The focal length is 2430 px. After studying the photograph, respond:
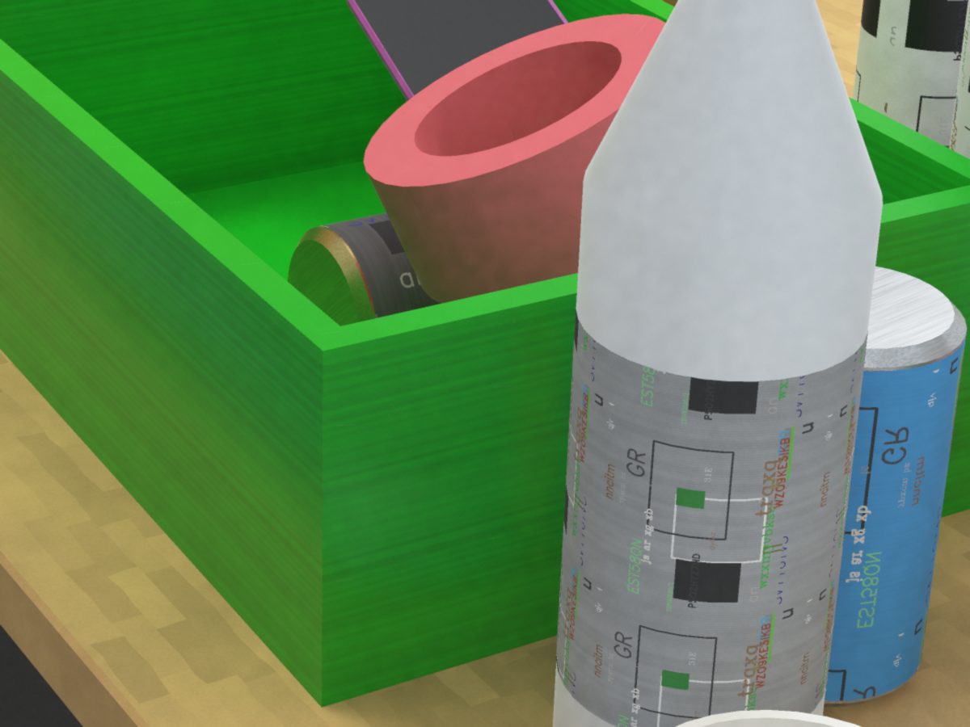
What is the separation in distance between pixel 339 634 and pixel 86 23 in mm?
381

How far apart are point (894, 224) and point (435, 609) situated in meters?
0.191

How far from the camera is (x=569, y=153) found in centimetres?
77.1

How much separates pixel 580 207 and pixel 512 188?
0.023m

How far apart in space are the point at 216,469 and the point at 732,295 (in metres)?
0.231

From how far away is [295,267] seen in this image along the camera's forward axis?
0.896 m

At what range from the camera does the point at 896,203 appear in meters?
0.781

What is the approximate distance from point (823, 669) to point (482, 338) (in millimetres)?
136

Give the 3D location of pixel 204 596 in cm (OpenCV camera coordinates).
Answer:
(-9.0, 7.5, 78.1)

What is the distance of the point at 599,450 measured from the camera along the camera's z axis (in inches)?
24.72

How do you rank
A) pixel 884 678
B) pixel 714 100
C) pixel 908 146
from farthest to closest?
1. pixel 908 146
2. pixel 884 678
3. pixel 714 100

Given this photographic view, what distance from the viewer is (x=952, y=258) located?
31.12 inches

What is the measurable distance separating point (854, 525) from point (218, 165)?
0.447m

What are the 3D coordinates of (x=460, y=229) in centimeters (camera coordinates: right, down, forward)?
(-0.8, -4.3, 78.8)

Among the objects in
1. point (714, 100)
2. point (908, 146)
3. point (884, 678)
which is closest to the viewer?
point (714, 100)

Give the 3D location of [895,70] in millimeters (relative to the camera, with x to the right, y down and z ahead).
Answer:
(171, -123, 1014)

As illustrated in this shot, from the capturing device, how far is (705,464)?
611 millimetres

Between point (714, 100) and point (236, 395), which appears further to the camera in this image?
point (236, 395)

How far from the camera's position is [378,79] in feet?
3.581

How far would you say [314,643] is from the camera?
72.3cm

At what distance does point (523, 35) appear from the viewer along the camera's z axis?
939 mm

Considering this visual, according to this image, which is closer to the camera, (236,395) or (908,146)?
(236,395)
